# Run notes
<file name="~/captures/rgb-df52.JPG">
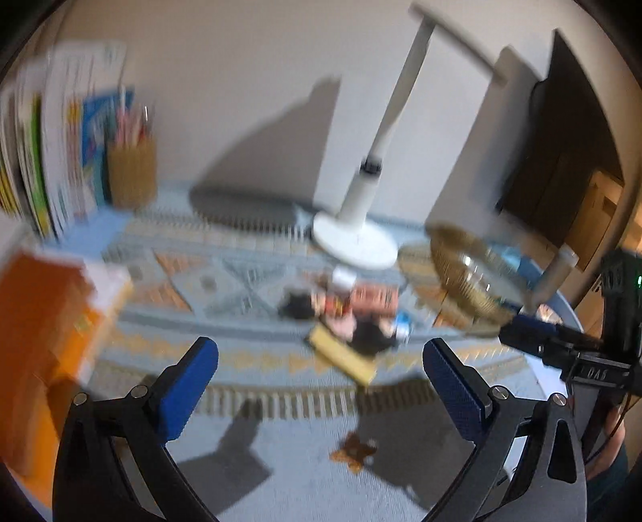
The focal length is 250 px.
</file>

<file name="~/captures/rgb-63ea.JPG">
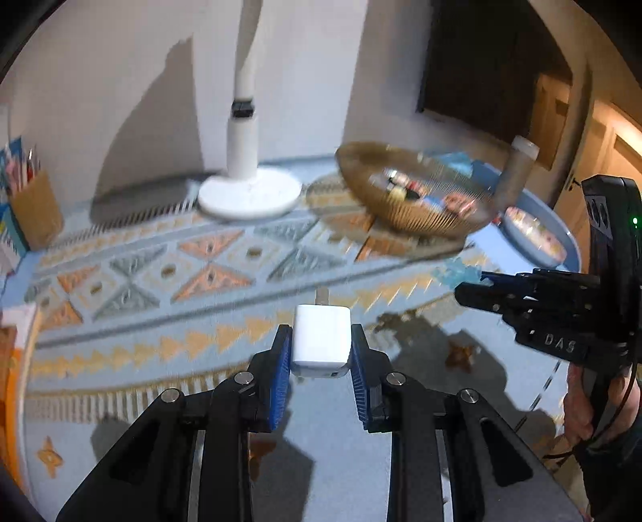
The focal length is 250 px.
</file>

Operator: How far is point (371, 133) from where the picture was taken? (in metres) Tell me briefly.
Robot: 0.467 meters, roughly.
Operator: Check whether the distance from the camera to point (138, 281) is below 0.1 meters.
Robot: no
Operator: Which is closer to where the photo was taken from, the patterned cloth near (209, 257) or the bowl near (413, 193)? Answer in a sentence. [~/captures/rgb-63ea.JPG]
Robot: The patterned cloth is the nearer one.
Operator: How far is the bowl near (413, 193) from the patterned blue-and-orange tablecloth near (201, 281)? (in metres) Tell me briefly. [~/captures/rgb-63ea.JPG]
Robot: Approximately 0.331 meters.
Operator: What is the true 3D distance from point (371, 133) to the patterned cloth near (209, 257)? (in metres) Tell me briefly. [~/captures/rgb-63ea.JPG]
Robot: Straight line: 0.421 meters.
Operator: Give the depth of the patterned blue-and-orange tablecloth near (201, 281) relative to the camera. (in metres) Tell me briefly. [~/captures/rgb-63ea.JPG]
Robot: 0.231 meters.
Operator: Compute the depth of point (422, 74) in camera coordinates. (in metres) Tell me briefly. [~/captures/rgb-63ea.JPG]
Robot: Looks like 0.386 meters.
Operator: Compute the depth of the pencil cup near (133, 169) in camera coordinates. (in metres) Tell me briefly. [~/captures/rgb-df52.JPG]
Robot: Depth: 0.289 meters.
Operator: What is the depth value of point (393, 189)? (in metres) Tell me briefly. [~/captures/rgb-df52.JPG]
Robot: About 0.485 meters from the camera.
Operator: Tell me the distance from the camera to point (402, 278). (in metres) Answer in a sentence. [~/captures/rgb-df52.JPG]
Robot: Its depth is about 0.398 meters.
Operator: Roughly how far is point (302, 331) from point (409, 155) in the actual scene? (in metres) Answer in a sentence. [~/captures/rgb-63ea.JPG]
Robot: I'd say 0.445 meters.
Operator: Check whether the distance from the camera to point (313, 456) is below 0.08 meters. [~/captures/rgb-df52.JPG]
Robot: no
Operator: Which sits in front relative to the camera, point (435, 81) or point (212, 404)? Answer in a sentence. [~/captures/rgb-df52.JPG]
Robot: Point (212, 404) is closest.
